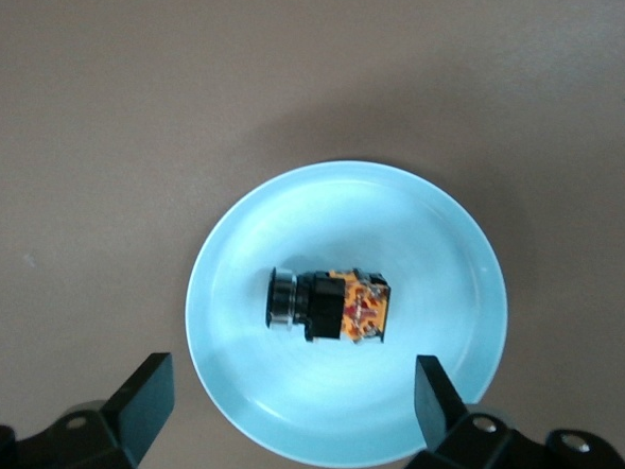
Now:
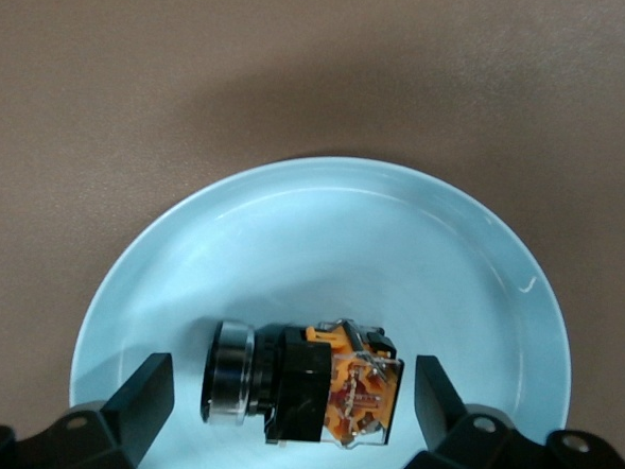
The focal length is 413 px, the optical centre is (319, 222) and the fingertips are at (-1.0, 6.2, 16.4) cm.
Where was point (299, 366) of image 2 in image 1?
[325, 291]
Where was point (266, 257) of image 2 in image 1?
[303, 227]
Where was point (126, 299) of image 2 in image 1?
[217, 257]
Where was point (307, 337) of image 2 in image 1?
[329, 275]
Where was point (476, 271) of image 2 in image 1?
[442, 234]
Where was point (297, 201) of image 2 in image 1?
[322, 190]
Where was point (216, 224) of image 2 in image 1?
[270, 207]
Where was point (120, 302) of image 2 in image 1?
[213, 259]
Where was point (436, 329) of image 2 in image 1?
[416, 273]
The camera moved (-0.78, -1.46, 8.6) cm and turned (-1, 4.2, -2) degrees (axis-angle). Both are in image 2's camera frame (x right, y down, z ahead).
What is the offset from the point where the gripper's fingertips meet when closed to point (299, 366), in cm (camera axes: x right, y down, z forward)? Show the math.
Match in image 1: (325, 291)
Lens distortion: small
With the camera's turn undone = (325, 291) rotated by (1, -4.2, 2) degrees = (292, 283)
Shift in y = 283 - 366 = -83 px
Pixels from centre = 283 - 222 = 61 px
Depth = (focal length * move down - pixels from centre * move ahead) / shift = (413 * (-1.46) - 61 * 8.6) / (-83) = (-602.98 - 524.6) / (-83) = -1127.58 / (-83) = 13.6 cm
Right of the camera = (x - centre x) * depth / focal length = (299 - 319) * 13.6 / 413 = -0.7 cm
Down from the camera = (y - centre y) * depth / focal length = (366 - 222) * 13.6 / 413 = 4.7 cm
Offset = (right, down, depth) - fingertips = (-0.7, 4.7, 13.6) - (-1.0, 6.2, 16.4) = (0.3, -1.5, -2.8) cm
Would closing now pinch that exact spot? maybe
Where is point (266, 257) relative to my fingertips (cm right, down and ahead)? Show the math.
Match in image 1: (303, 227)
Lens distortion: small
With the camera's turn undone = (303, 227) rotated by (1, -4.2, 2) degrees = (273, 219)
Shift in y = 219 - 257 = -38 px
Pixels from centre = 219 - 222 = -3 px
Depth = (focal length * move down - pixels from centre * move ahead) / shift = (413 * (-1.46) - (-3) * 8.6) / (-38) = (-602.98 - (-25.8)) / (-38) = -577.18 / (-38) = 15.2 cm
Right of the camera = (x - centre x) * depth / focal length = (266 - 319) * 15.2 / 413 = -2.0 cm
Down from the camera = (y - centre y) * depth / focal length = (257 - 222) * 15.2 / 413 = 1.3 cm
Offset = (right, down, depth) - fingertips = (-2.0, 1.3, 15.2) - (-1.0, 6.2, 16.4) = (-1.0, -4.9, -1.2) cm
Would closing now pinch that exact spot? no
